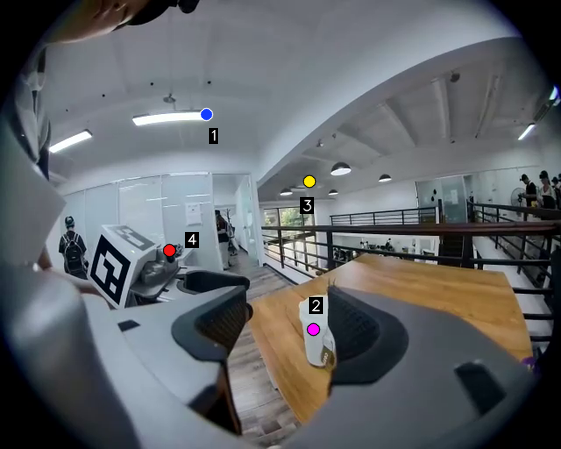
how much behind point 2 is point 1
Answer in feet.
It's 4 feet farther away.

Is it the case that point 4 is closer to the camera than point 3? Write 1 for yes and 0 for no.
1

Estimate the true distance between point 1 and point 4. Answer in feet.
About 7 feet apart.

